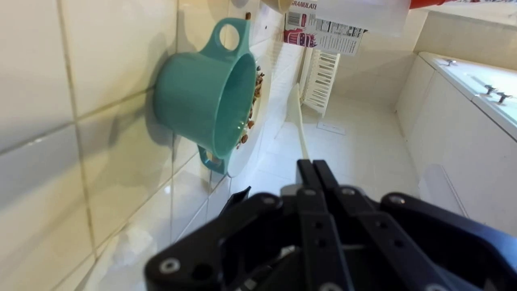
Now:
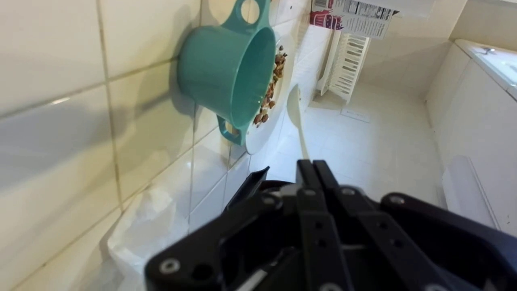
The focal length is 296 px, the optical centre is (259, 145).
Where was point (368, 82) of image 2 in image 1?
[341, 94]
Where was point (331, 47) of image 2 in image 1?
[304, 62]
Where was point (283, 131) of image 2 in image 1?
[262, 148]
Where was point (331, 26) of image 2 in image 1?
[305, 44]
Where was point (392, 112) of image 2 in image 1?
[366, 123]
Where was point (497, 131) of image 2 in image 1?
[466, 140]
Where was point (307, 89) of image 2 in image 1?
[284, 105]
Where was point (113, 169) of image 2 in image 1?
[85, 213]
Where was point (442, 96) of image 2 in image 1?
[411, 106]
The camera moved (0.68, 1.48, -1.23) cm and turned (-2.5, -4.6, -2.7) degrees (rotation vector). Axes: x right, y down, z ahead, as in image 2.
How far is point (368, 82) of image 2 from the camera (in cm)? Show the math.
Match in image 1: (341, 94)
Lens distortion: small
Corrected for the turn = (341, 94) rotated by (2.5, 4.6, 2.7) degrees = (371, 84)
Shift in x = 371 - 368 = 3 px, too small to triangulate
Depth ≈ 158.8 cm
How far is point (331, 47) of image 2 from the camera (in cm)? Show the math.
Match in image 1: (304, 62)
Lens distortion: small
Corrected for the turn = (304, 62) rotated by (2.5, 4.6, 2.7) degrees = (334, 49)
Shift in x = 334 - 331 = 3 px, too small to triangulate
Depth ≈ 111.7 cm
